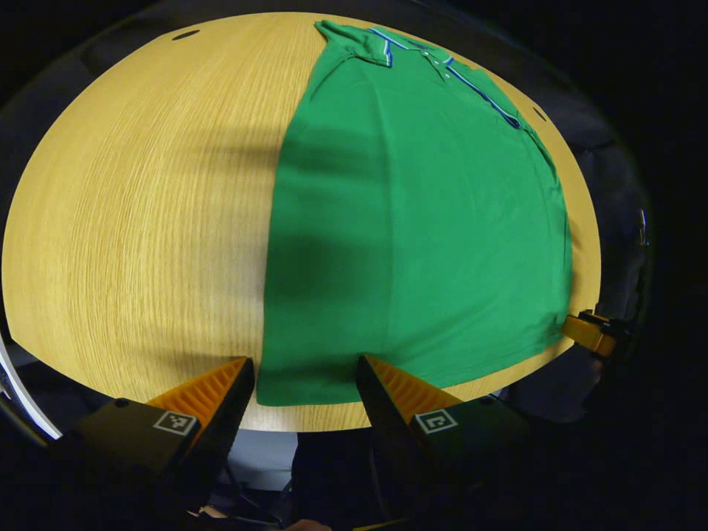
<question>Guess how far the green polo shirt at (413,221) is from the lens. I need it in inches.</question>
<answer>Roughly 6.0 in.</answer>
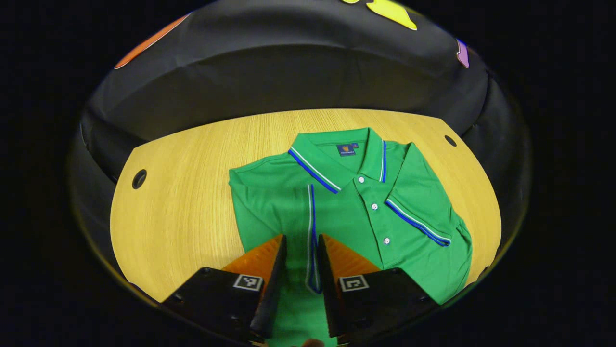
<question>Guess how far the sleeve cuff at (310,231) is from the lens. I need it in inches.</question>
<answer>Roughly 6.7 in.</answer>
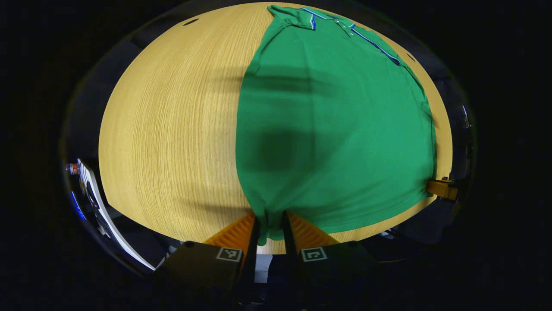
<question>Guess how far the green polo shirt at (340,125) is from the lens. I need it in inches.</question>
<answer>Roughly 5.0 in.</answer>
